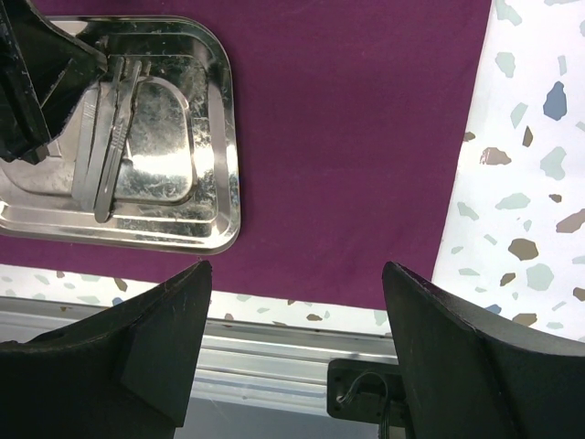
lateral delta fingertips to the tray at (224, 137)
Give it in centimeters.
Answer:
Looks like 5.1 centimeters left.
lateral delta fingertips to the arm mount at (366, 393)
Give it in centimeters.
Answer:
Looks like 6.3 centimeters right.
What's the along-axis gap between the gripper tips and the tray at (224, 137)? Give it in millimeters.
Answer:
Around 122 millimeters to go.
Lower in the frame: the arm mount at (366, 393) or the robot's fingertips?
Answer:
The arm mount at (366, 393) is lower in the frame.
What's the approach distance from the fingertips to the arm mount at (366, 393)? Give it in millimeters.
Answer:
Roughly 10 millimeters ahead of the tips.
